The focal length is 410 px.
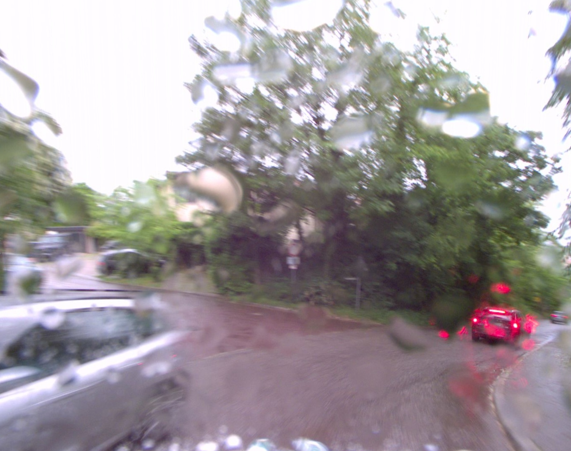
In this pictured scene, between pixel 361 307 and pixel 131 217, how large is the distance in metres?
13.5

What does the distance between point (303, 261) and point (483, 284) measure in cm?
1694

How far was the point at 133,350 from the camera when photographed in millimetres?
3453

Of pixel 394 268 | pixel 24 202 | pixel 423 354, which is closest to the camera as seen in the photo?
pixel 24 202

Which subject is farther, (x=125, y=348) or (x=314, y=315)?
(x=314, y=315)

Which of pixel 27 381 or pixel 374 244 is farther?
pixel 374 244

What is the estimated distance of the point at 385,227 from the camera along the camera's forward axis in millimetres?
18777

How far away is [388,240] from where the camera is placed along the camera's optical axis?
19.0m

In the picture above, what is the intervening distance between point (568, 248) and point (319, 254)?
1010cm

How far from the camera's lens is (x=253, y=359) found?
27.5 ft

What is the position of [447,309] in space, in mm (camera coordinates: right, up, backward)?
(11219, -5746, -27689)

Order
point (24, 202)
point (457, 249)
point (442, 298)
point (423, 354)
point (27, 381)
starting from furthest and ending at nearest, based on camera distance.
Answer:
point (442, 298)
point (457, 249)
point (423, 354)
point (24, 202)
point (27, 381)

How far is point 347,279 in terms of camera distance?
750 inches

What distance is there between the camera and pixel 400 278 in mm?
19960

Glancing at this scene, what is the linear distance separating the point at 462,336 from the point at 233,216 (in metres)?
11.2

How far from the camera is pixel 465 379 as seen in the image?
296 inches

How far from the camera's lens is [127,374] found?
131 inches

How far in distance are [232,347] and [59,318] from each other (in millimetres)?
7115

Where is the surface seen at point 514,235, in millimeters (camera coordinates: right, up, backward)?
(17428, -828, -31526)

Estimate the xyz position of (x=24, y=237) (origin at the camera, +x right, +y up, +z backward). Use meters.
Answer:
(-5.56, -0.27, -8.76)

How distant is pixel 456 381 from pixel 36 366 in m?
7.07

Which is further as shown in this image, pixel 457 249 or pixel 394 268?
pixel 394 268

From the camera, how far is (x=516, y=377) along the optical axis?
7.43 m
